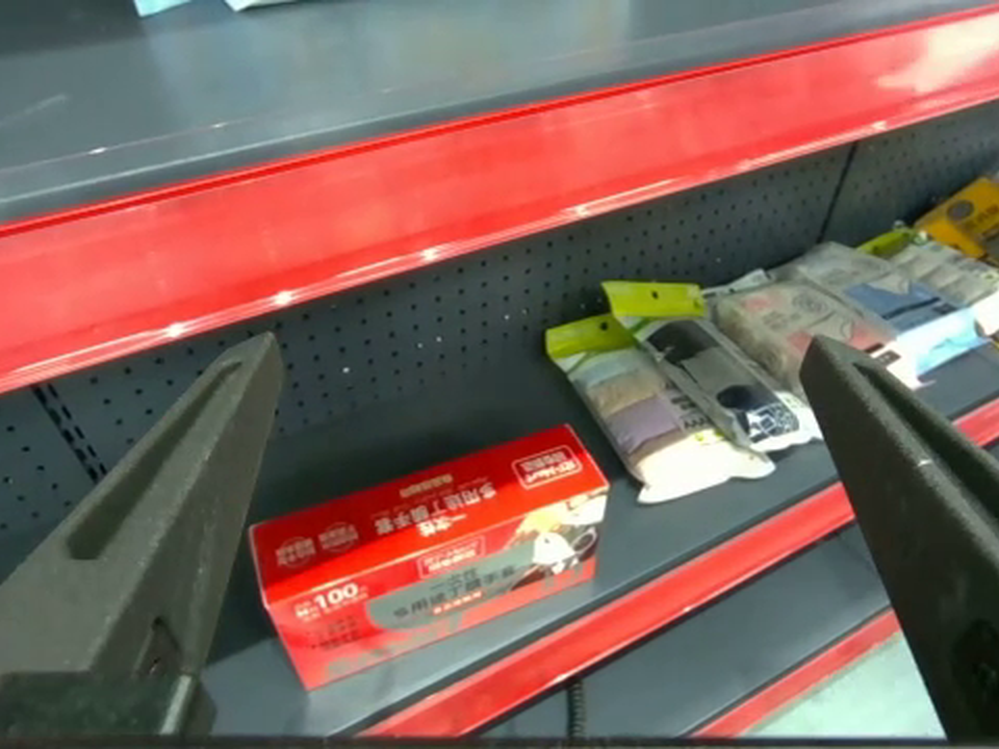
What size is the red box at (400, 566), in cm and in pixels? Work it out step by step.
Real size ≈ 23.6 cm
Edges: (269, 611), (604, 499)
Size in the image = √((604 − 269)² + (611 − 499)²) = 353 px
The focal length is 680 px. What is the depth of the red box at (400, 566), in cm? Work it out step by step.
Depth = focal length × real size ÷ size in the image = 680 × 23.6 ÷ 353 = 45.5 cm
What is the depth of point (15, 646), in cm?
6.6
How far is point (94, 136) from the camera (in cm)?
19.7
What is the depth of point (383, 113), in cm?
20.3
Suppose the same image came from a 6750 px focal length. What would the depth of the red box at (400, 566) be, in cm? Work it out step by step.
Depth = focal length × real size ÷ size in the image = 6750 × 23.6 ÷ 353 = 451.3 cm
